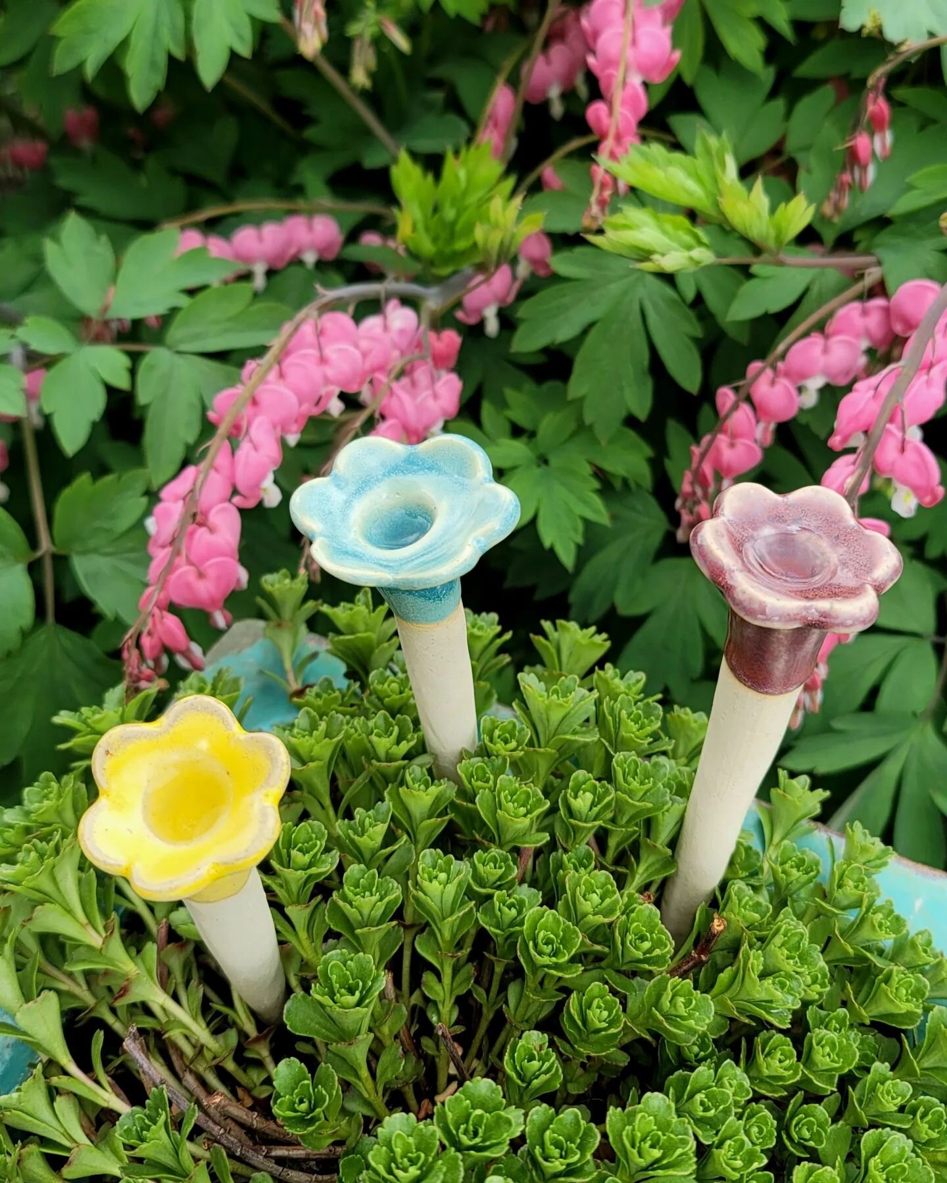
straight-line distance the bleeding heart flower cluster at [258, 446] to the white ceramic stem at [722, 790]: 20 cm
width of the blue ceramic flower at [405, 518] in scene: 5 cm
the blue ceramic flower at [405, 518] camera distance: 29 cm
